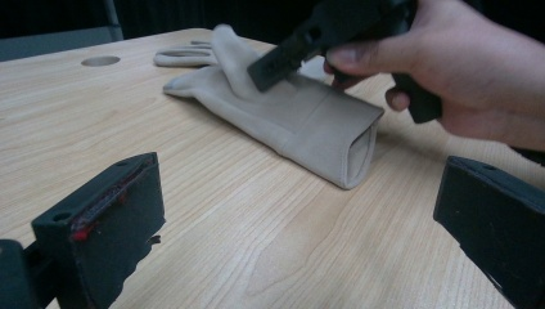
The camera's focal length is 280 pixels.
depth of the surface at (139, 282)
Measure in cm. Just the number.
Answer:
13.4
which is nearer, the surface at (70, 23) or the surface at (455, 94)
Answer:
surface at (455, 94)
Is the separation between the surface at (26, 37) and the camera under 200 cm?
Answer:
yes
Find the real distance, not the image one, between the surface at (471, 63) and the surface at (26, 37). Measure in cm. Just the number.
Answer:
115.0
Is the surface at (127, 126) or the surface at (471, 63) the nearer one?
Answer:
surface at (471, 63)
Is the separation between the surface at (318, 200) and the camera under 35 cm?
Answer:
yes
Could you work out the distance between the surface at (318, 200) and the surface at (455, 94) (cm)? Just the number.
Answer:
10.8
